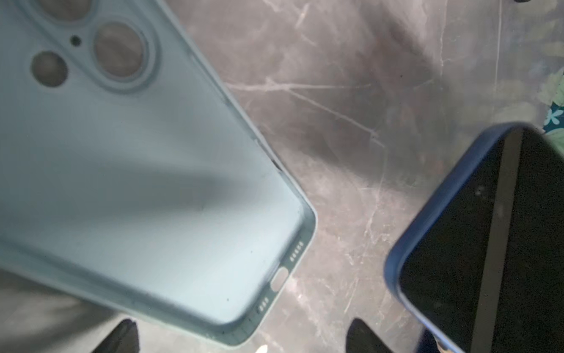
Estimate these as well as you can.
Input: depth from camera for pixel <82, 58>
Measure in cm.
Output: 7.1 centimetres
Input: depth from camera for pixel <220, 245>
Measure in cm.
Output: 12.0 centimetres
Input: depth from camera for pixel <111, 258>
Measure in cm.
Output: 9.0 centimetres
